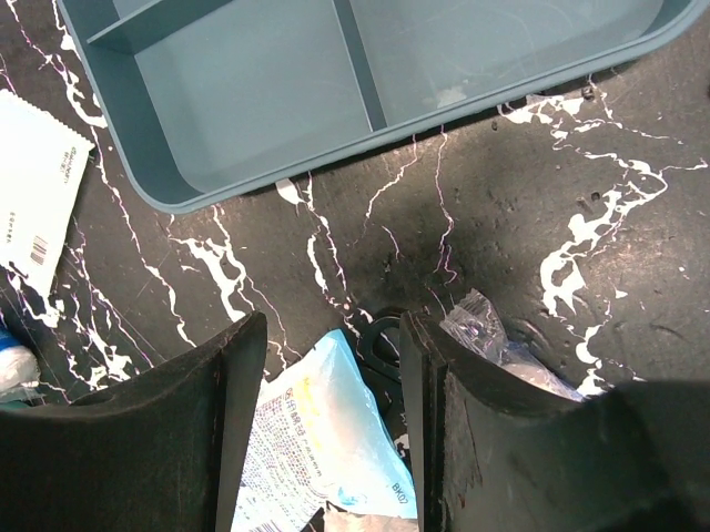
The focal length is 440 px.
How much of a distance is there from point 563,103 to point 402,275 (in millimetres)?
91

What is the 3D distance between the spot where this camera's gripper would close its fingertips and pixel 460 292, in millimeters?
67

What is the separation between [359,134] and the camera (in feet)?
0.589

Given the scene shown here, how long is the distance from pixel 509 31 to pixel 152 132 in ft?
0.513

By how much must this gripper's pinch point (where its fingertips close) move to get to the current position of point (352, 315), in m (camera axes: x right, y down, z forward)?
(0.006, 0.004, 0.056)

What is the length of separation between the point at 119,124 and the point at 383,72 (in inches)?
4.42

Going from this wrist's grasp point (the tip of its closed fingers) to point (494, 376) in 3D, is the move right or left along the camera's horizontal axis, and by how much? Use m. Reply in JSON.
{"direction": "right", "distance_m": 0.036}

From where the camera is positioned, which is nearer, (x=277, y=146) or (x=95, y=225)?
(x=277, y=146)

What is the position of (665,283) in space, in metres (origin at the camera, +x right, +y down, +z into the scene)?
(0.118, 0.005, 0.165)

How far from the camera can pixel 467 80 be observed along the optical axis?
163 millimetres

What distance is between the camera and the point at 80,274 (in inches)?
9.74

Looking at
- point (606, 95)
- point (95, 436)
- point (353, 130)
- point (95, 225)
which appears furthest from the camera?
point (95, 225)

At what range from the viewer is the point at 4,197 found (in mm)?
241

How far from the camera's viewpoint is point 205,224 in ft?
0.704

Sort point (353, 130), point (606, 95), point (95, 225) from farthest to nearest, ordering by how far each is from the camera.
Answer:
point (95, 225) > point (353, 130) > point (606, 95)

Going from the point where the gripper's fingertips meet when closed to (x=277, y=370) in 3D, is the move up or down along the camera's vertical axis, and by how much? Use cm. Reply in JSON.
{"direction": "down", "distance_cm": 3.6}

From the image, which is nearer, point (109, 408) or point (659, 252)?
point (109, 408)

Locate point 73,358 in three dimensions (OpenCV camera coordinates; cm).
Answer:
(-17.5, 5.5, 26.8)

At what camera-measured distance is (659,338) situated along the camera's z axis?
170 mm

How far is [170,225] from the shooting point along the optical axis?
221mm

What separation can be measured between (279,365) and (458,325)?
0.100 m

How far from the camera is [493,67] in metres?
0.159

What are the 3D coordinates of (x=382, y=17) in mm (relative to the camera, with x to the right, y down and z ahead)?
(10, -97, 165)

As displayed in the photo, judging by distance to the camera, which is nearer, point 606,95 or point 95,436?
point 95,436

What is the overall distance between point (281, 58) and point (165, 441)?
0.162 metres

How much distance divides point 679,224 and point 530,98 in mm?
71

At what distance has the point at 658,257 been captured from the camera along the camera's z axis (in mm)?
163
